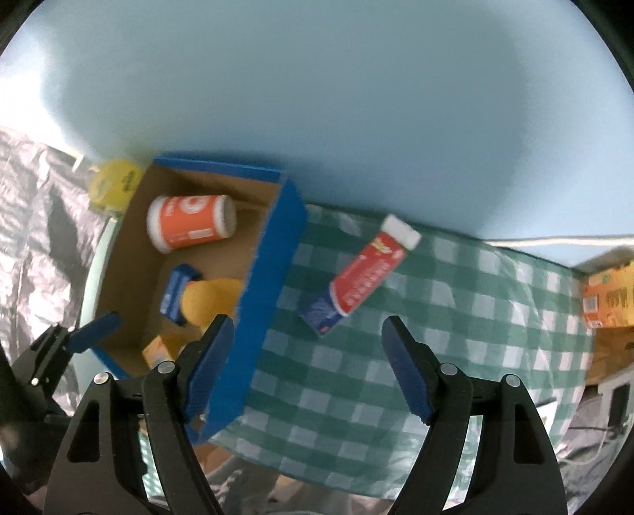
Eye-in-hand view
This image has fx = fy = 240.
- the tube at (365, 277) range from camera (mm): 267
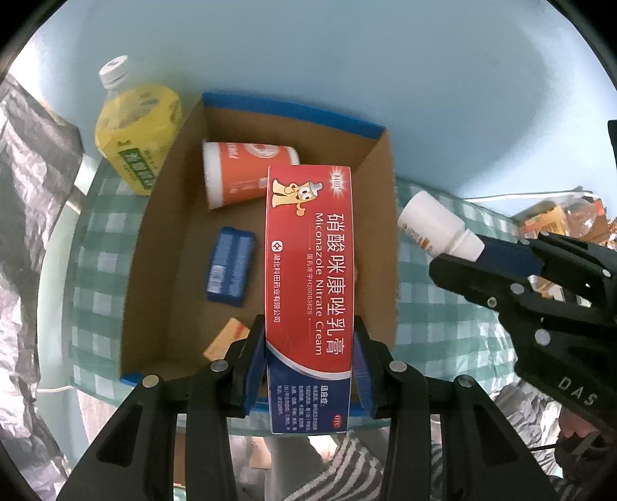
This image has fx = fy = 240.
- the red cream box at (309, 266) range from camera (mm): 108
